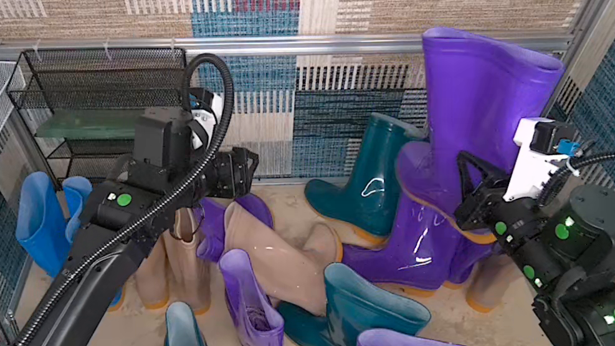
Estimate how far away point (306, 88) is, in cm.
106.9
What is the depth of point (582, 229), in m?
0.432
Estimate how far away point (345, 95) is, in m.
1.088
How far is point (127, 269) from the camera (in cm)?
49.6
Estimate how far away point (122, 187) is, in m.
0.517
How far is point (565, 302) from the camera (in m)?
0.475
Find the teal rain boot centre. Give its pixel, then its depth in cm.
(356, 303), 71.2 cm
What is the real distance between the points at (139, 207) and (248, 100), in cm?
66.3
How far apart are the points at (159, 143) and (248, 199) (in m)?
0.600
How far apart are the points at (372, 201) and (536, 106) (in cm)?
55.4
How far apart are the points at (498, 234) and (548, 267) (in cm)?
6.6
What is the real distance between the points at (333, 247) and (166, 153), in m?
0.550
